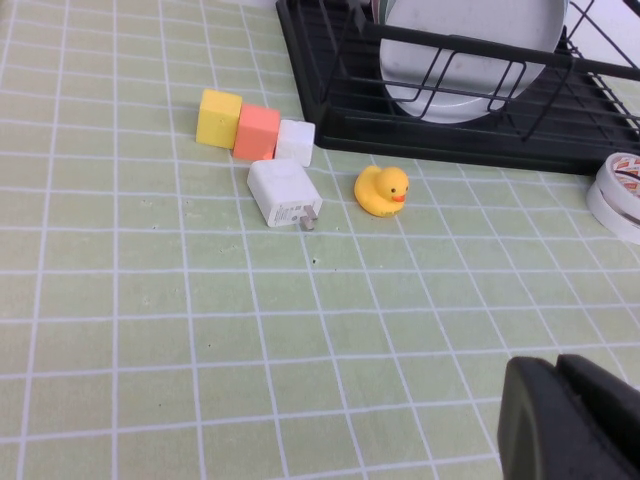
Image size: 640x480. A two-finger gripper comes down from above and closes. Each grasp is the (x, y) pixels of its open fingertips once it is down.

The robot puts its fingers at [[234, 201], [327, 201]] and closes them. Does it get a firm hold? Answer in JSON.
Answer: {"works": true}

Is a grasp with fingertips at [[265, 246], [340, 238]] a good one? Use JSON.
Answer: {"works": false, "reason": "misses"}

